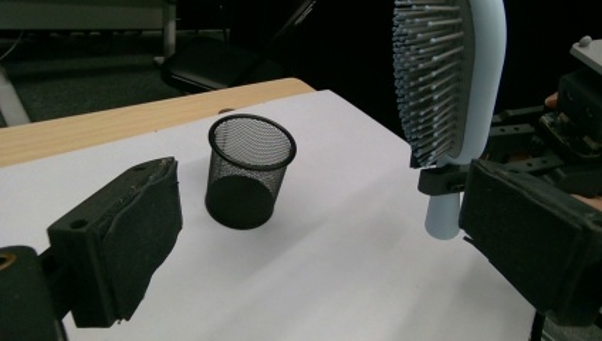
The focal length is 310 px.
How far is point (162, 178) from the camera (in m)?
0.081
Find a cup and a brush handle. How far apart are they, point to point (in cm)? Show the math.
Cup: pixel (253, 147), depth ≈ 37.0 cm
Brush handle: pixel (442, 225), depth ≈ 26.1 cm
Gap across the image ≈ 19.2 cm
Depth gap = 37.0 - 26.1 = 10.9 cm
Distance = sqrt(gap across the image^2 + depth gap^2) = sqrt(19.2^2 + 10.9^2) = 22.1 cm
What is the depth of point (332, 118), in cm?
59.8
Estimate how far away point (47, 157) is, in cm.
37.0
